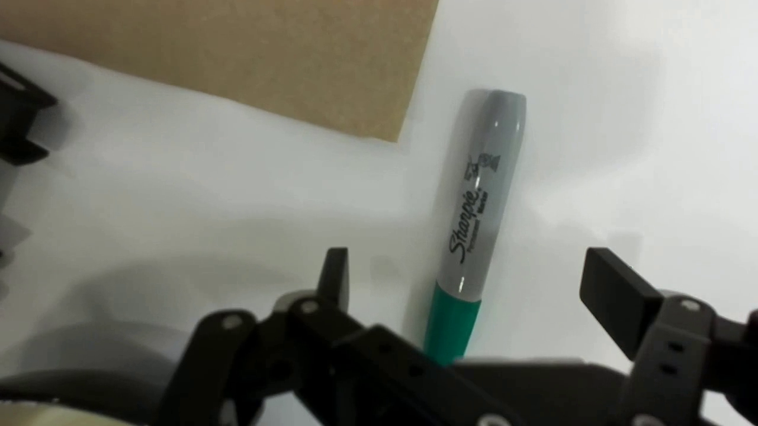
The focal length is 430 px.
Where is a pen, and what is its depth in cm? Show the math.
Pixel: (498, 131)
Endpoints: (452, 222), (497, 233)
Apparent size = sqrt((497 - 452)^2 + (233 - 222)^2) = 46 px
Real size: about 1.9 cm
Depth = focal length * real size / apparent size = 430 * 1.9 / 46 = 17.8 cm
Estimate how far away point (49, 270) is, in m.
0.20
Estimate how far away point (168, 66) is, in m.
0.17
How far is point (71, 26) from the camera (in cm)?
16.3
